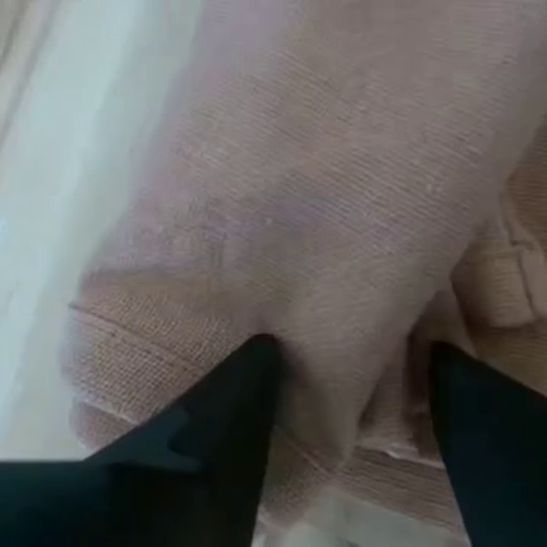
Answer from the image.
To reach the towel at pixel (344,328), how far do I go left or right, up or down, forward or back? Left by 4 millimetres, then up by 12 millimetres, then back by 9 millimetres
